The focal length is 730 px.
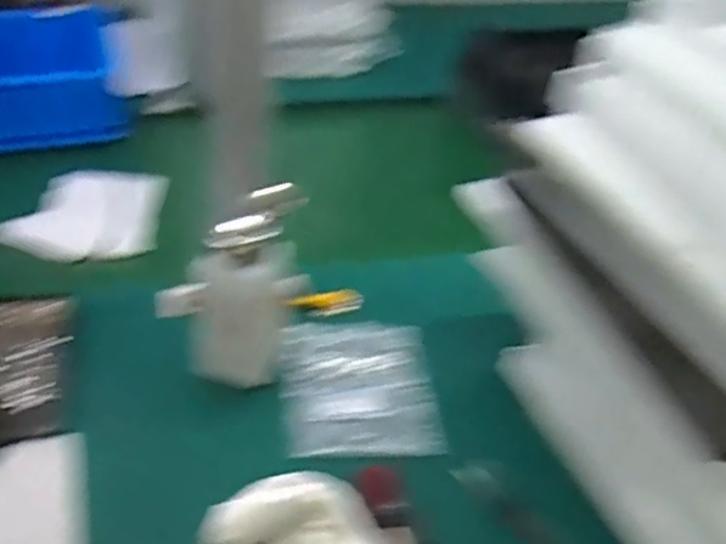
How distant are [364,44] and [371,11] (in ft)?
0.139

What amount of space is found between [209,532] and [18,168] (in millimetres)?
559

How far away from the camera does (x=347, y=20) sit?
3.172 feet

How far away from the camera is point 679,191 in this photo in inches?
14.75

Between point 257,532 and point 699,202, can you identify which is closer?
point 699,202

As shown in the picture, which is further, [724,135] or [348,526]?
[348,526]

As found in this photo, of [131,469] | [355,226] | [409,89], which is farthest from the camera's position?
[409,89]

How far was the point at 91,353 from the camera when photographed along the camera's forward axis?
514mm

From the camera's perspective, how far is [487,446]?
51.0 cm

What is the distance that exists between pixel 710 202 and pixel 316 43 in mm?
679

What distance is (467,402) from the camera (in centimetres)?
54.1

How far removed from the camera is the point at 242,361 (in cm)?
52.0

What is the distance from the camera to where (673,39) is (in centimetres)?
45.1

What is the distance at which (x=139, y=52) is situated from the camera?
0.973 metres

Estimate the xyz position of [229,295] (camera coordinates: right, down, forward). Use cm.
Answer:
(-9.3, 1.7, 49.9)

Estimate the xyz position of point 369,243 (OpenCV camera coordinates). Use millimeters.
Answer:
(5, -31, 844)

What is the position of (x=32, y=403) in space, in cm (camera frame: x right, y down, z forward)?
(-23.1, 9.2, 48.4)

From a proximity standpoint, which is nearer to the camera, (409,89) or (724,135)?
(724,135)

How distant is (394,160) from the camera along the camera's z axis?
87.8cm

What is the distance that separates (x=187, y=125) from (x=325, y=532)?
651 millimetres

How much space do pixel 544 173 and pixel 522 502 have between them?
20.5 centimetres

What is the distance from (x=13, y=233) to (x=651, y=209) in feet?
1.831

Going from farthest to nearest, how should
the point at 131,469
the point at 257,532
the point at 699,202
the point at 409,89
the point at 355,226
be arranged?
the point at 409,89 → the point at 355,226 → the point at 131,469 → the point at 257,532 → the point at 699,202
